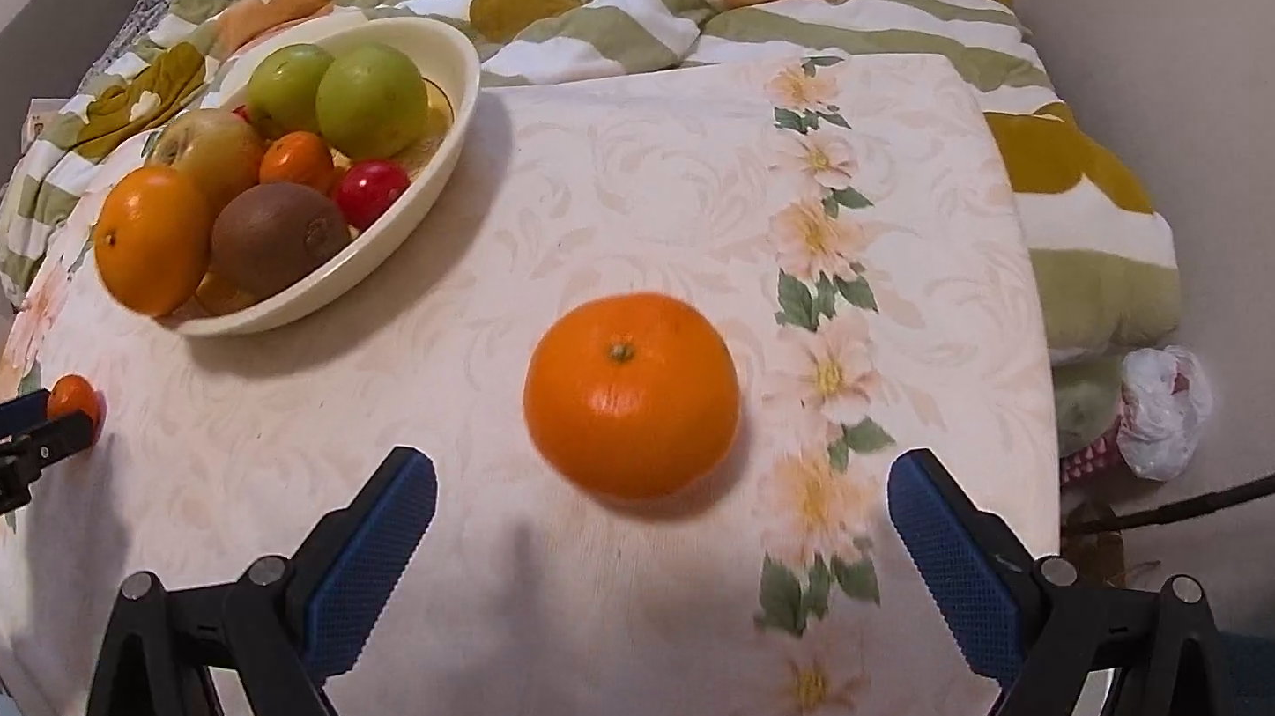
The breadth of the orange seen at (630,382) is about 5.6 cm.
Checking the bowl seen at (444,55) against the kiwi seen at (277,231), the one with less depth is the kiwi.
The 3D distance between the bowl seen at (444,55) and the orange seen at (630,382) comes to 20.6 cm.
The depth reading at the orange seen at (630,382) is 12.7 cm.
